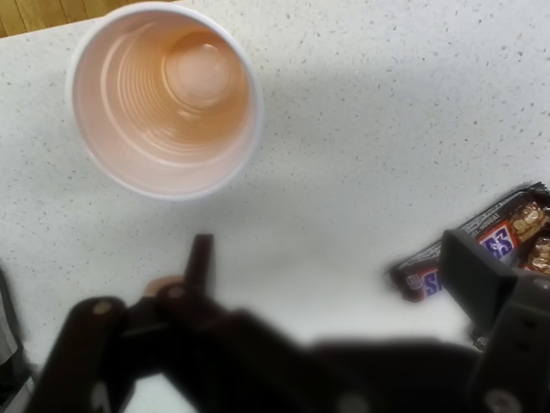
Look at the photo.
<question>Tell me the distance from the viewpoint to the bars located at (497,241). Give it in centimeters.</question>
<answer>32.8cm.</answer>
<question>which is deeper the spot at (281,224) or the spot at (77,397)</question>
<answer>The spot at (281,224).</answer>
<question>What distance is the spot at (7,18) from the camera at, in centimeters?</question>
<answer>106.8cm.</answer>
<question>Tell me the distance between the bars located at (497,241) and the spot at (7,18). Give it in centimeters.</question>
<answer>126.7cm.</answer>
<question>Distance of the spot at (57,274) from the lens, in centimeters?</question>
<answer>37.7cm.</answer>
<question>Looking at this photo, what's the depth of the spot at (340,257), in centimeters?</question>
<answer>36.6cm.</answer>
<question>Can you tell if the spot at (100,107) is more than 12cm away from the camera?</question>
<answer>Yes.</answer>
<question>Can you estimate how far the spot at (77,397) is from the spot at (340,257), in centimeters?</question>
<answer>30.5cm.</answer>
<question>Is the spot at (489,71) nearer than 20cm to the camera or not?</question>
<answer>No.</answer>
